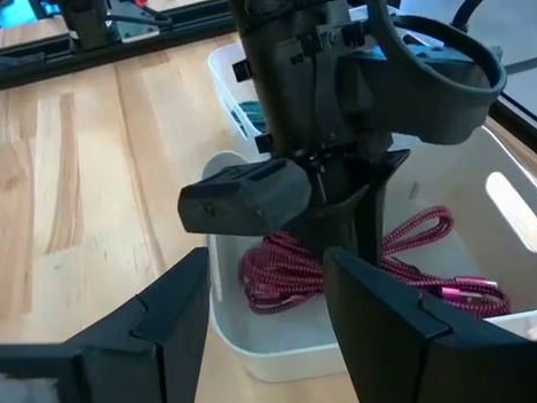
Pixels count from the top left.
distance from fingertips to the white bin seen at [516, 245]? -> about 213 mm
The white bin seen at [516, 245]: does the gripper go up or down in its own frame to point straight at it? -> down
